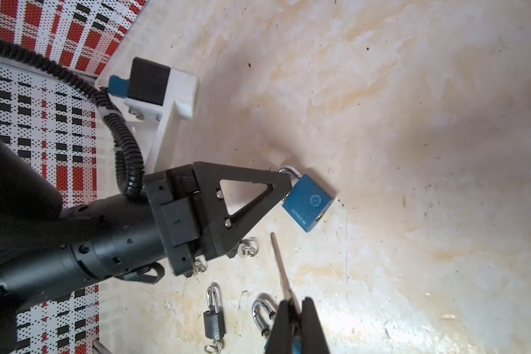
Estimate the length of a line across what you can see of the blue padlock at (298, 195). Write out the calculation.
Physical size ≈ 3.7 cm
Edges: (285, 209), (313, 180)
Size in pixels = sqrt((313 - 285)^2 + (209 - 180)^2) = 40 px
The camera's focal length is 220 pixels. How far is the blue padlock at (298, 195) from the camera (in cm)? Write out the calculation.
Depth = focal length * physical size / size in pixels = 220 * 3.7 / 40 = 20.4 cm
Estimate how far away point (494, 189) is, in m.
0.133
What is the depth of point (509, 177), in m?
0.130
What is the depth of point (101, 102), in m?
0.157
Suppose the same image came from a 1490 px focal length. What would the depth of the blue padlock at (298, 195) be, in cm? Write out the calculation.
Depth = focal length * physical size / size in pixels = 1490 * 3.7 / 40 = 137.8 cm
